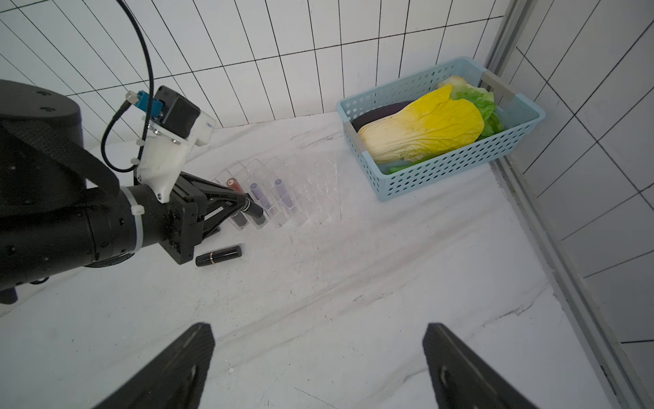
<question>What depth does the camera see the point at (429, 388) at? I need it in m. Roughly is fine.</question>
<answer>It's roughly 0.29 m from the lens.</answer>
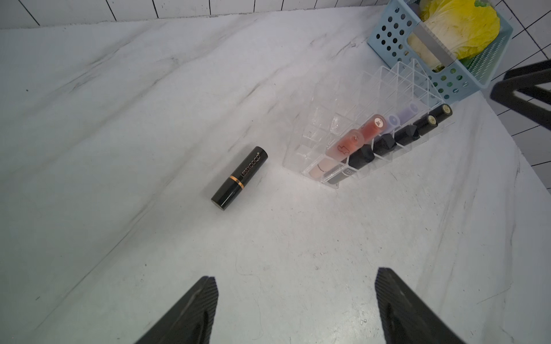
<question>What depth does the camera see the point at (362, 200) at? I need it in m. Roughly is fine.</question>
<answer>It's roughly 0.27 m from the lens.</answer>
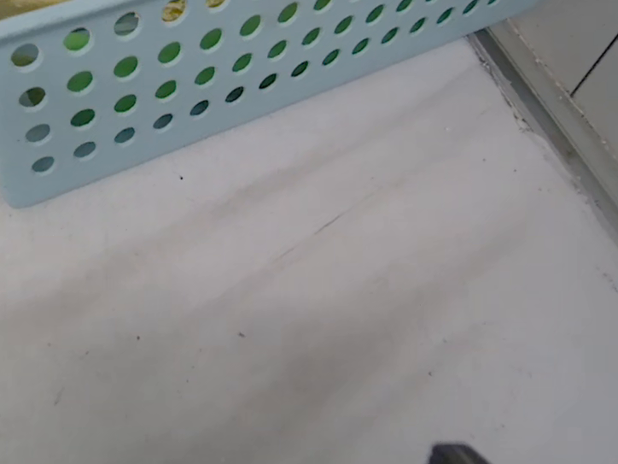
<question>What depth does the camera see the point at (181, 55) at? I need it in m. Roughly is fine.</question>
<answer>It's roughly 0.17 m from the lens.</answer>
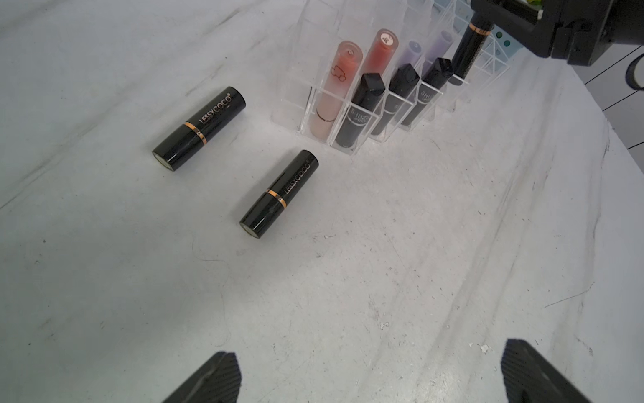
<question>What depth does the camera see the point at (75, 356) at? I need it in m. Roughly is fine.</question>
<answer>It's roughly 0.18 m from the lens.</answer>
